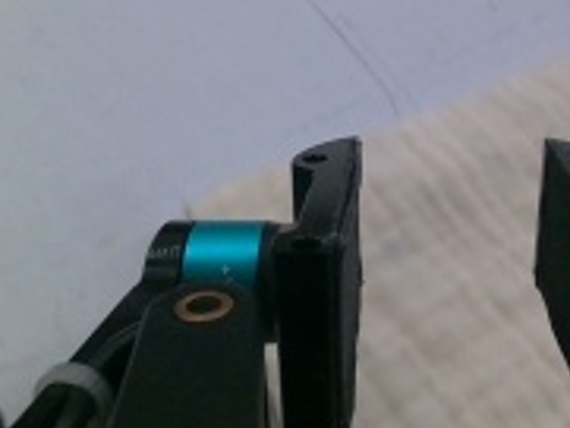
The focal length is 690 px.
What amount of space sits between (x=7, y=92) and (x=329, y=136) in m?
0.09

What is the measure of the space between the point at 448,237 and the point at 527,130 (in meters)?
0.05

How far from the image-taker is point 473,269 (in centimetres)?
18.3

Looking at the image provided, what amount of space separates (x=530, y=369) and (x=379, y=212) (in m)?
0.06

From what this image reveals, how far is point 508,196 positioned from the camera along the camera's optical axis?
0.645ft

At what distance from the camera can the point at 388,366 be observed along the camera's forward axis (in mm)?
167

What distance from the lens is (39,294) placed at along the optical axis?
0.17 meters

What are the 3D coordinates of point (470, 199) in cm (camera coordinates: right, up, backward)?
(5.4, 0.4, -19.5)

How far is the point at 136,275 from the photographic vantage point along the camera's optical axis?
6.90 inches

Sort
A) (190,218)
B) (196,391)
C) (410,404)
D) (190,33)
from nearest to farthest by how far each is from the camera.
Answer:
(196,391)
(410,404)
(190,218)
(190,33)

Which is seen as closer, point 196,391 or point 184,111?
point 196,391

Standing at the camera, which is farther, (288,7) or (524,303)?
(288,7)

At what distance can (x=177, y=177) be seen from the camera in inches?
7.51

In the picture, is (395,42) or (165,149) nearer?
(165,149)

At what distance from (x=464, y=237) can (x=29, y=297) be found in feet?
0.36

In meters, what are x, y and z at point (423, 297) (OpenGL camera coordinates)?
(0.037, -0.022, -0.178)

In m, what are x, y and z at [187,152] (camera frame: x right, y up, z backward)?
(-0.026, 0.017, -0.195)

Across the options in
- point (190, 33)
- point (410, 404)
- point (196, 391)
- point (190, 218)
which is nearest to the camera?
point (196, 391)

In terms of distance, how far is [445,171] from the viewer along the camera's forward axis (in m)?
0.20

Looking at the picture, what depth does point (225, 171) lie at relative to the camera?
0.19 meters

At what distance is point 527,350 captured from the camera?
172mm

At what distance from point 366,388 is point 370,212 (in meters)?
0.05

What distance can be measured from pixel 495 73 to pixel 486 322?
0.09 metres
